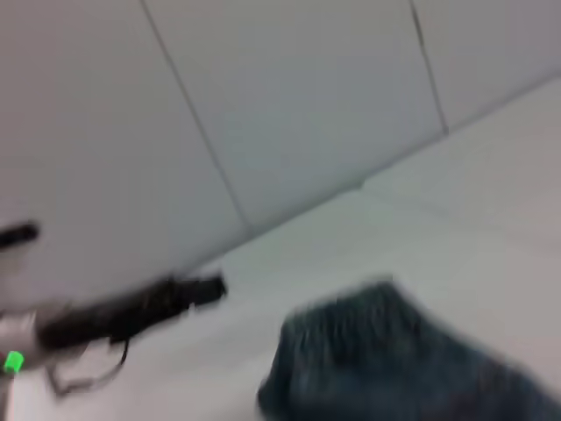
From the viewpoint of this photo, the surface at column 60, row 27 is 68cm away.
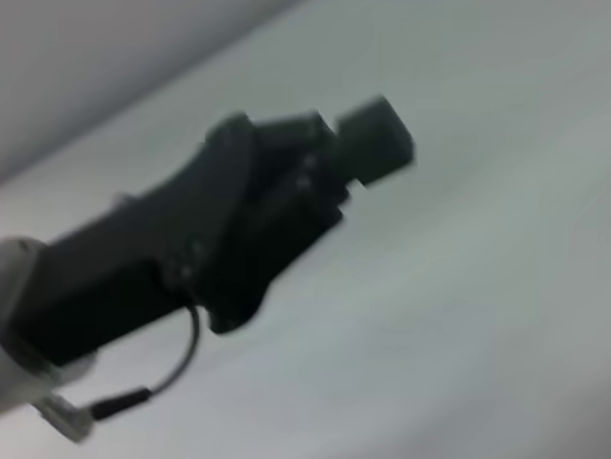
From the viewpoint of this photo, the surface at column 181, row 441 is 45cm away.
